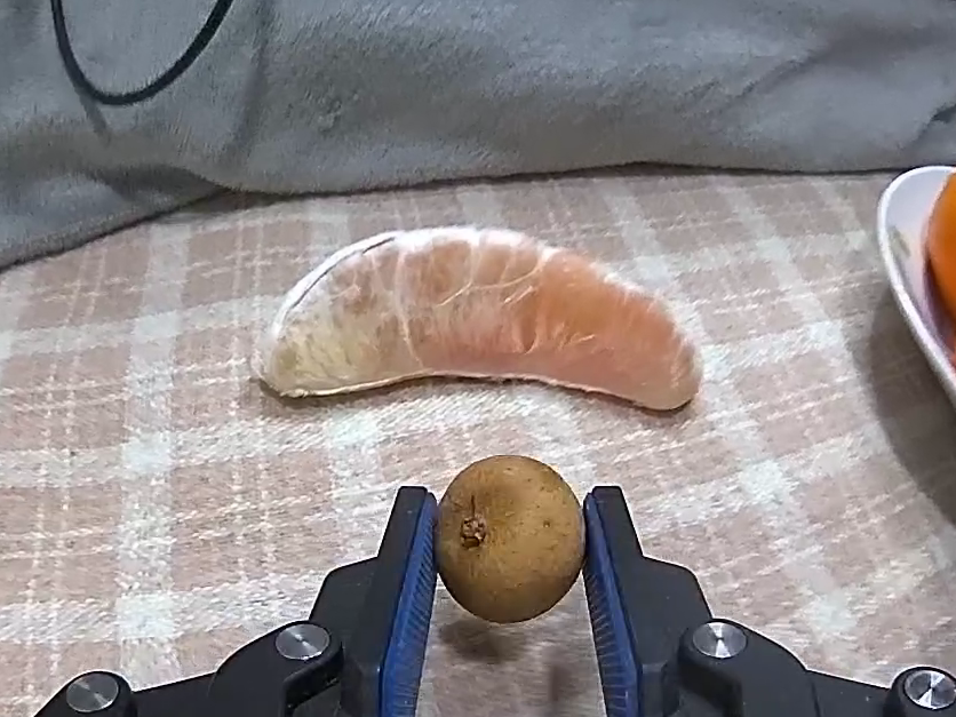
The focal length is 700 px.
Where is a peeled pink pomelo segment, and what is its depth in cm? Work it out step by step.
Position in the image: (438, 302)
Opposite edges: (280, 308), (675, 322)
Size in pixels = √((675 − 280)² + (322 − 308)²) = 395 px
Actual size ≈ 9.6 cm
Distance from the camera = focal length × actual size ÷ size in pixels = 700 × 9.6 ÷ 395 = 17.0 cm
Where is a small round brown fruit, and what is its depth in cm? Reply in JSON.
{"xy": [508, 528], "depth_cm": 10.9}
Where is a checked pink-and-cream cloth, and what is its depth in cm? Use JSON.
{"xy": [38, 436], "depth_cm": 14.0}
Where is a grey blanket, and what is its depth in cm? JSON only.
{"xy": [387, 39], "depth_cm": 18.9}
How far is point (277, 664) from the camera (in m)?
0.07
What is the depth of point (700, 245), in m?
0.23
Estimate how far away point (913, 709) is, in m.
0.06
